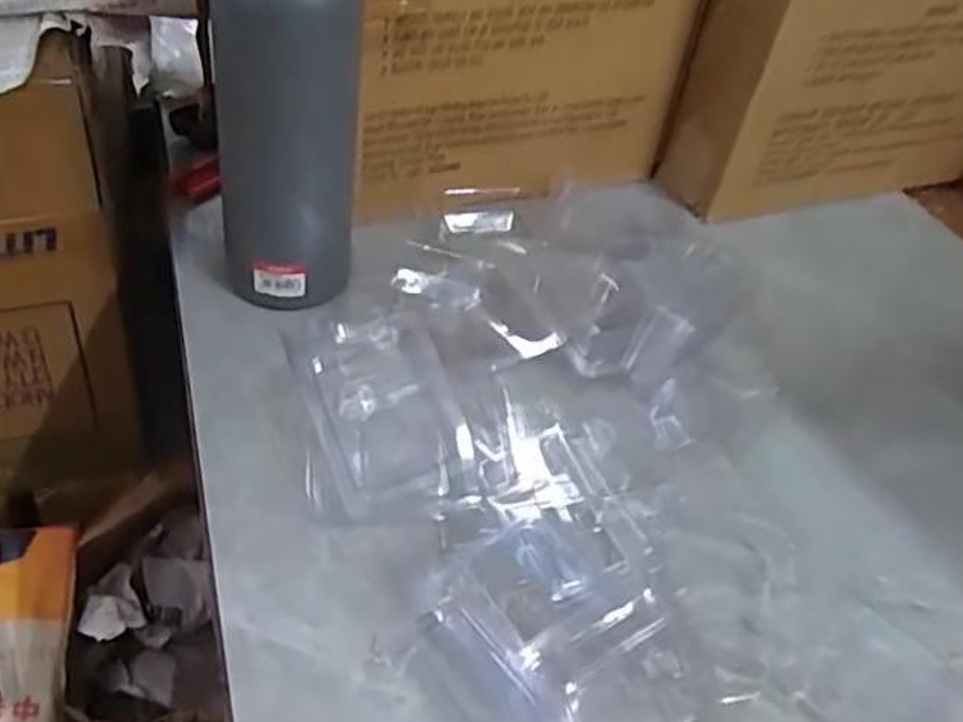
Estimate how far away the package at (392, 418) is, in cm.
47.1
